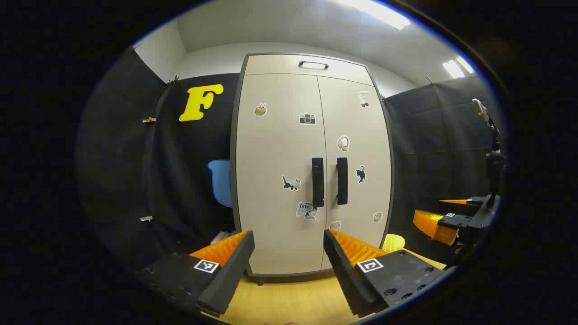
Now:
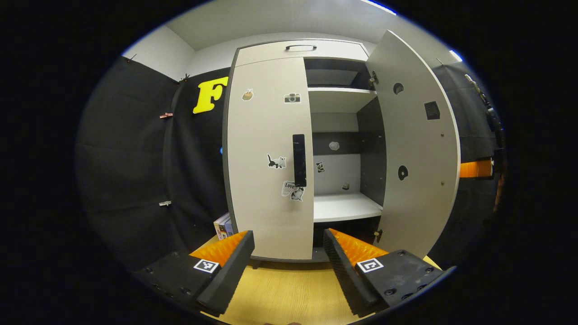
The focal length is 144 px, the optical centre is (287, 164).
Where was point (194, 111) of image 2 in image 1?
[180, 118]
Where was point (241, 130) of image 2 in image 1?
[252, 148]
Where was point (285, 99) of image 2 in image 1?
[300, 119]
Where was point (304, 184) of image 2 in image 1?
[321, 205]
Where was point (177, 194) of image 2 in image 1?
[158, 209]
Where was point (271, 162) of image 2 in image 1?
[286, 184]
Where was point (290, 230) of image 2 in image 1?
[302, 247]
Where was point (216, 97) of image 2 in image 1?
[206, 106]
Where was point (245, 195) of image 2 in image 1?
[256, 217]
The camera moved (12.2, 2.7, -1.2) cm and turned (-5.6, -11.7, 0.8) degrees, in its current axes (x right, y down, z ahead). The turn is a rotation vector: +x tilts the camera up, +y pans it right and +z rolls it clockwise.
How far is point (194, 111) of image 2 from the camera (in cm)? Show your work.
Same point in image 1: (180, 118)
Lens distortion: too large to triangulate
Depth by eye ≈ 83.1 cm
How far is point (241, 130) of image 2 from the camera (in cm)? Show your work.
Same point in image 1: (252, 148)
Lens distortion: too large to triangulate
Depth by eye ≈ 41.0 cm
